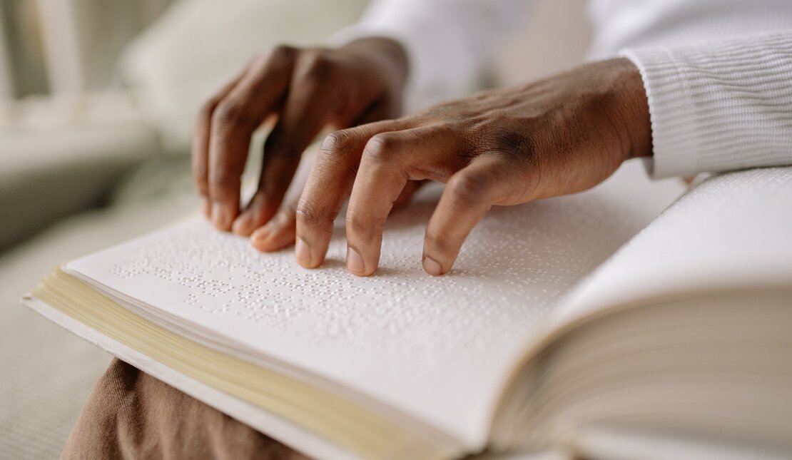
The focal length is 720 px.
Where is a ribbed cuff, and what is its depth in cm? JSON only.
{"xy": [668, 113], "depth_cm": 38.9}
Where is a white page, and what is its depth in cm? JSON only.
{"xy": [395, 304], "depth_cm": 32.8}
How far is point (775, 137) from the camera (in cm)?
37.6
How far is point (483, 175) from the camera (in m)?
0.340
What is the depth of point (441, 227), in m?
0.339
